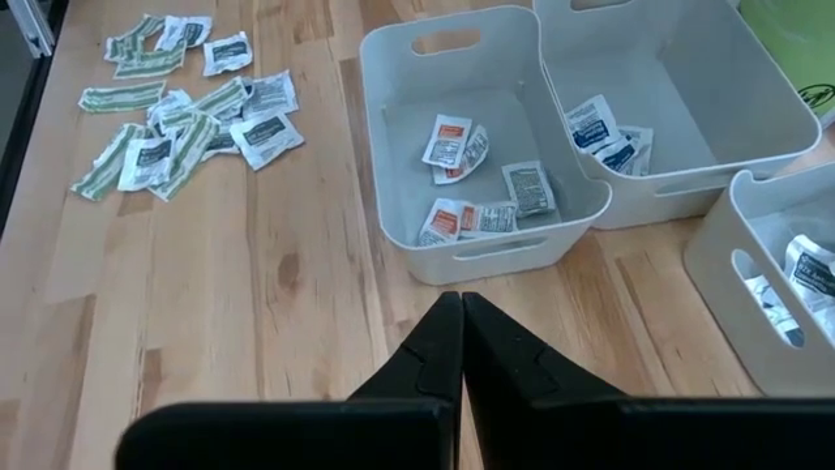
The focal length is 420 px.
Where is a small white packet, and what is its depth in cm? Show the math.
Location: (526, 178)
Edges: (511, 194), (547, 182)
Size in pixels = √((547 - 511)² + (194 - 182)²) = 38 px
Physical size ≈ 3.0 cm
Distance = focal length × physical size / size in pixels = 420 × 3.0 / 38 = 33.2 cm
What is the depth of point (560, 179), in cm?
32.4
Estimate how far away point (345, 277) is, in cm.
32.1
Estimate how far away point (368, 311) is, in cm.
30.8
